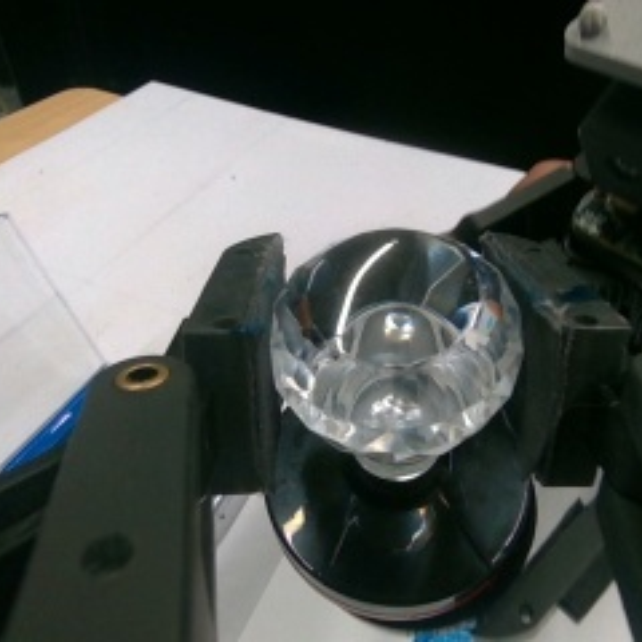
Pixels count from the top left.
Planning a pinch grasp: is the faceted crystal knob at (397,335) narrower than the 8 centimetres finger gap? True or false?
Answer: true
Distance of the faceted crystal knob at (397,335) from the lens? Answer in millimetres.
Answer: 91
